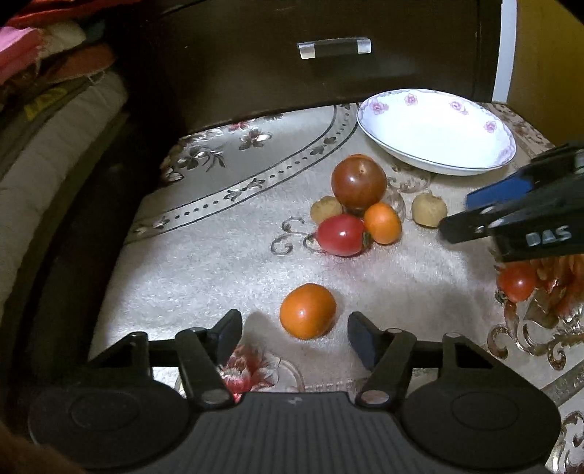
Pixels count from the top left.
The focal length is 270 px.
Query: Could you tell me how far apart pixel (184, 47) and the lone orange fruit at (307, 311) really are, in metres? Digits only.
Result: 0.336
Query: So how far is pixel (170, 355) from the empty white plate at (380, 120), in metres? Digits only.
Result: 0.305
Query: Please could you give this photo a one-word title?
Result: Tabletop
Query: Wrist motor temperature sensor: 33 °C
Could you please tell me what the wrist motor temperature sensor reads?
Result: It reads 33 °C.
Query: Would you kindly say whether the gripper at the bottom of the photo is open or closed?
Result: The gripper at the bottom is open.
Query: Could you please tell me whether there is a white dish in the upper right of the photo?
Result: Yes, there is a white dish in the upper right.
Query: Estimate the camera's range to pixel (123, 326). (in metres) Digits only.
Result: 0.179
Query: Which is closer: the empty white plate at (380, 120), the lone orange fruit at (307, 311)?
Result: lone orange fruit
